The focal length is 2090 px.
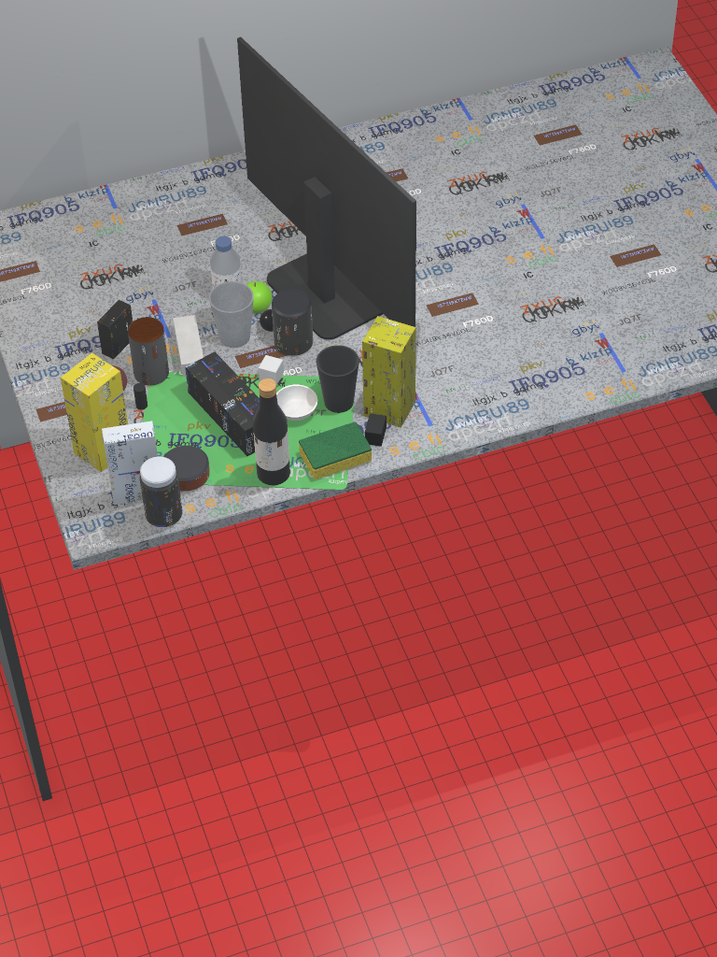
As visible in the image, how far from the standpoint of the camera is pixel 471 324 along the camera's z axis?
398.1 centimetres

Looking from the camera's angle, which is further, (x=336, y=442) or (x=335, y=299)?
(x=335, y=299)

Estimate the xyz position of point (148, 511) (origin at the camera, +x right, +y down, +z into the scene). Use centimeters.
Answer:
(-36.6, 5.8, 364.3)

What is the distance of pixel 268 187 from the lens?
4050 millimetres

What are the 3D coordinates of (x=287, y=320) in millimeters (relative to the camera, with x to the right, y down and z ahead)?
(-132, -293, 3859)

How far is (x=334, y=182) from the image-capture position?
378.6 cm

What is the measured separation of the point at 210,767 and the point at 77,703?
0.322m

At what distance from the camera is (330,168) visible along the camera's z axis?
3772 millimetres

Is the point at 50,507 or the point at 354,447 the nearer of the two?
the point at 354,447

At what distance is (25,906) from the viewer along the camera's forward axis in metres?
3.967

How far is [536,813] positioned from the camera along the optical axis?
4.081 m

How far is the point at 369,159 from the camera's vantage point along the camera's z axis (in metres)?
3.631

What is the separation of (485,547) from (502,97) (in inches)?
37.76

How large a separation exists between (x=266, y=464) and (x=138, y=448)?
0.768 ft

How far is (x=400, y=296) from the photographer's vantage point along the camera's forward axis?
3.773 m

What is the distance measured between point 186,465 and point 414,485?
1.010m

